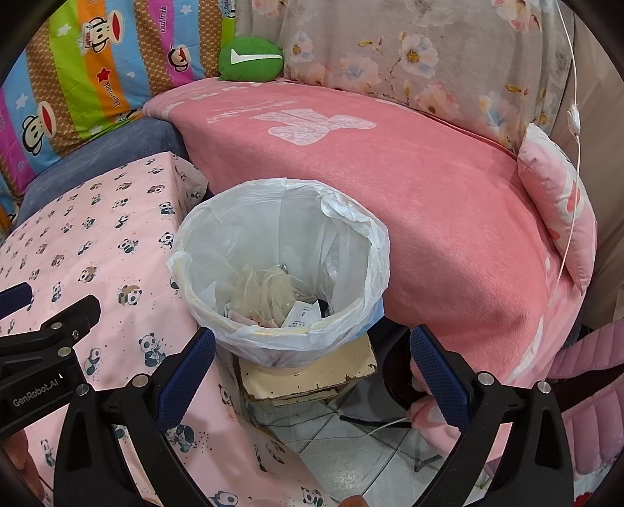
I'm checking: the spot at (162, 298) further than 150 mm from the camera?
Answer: yep
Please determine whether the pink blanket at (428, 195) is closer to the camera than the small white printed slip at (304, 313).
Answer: yep
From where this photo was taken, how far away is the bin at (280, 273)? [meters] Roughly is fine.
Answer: About 0.43 m from the camera.
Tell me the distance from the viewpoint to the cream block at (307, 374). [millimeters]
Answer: Its depth is about 420 mm.
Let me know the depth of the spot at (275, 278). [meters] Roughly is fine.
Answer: It's roughly 0.43 m from the lens.
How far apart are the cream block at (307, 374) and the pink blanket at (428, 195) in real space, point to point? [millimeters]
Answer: Roughly 377 mm in a straight line.
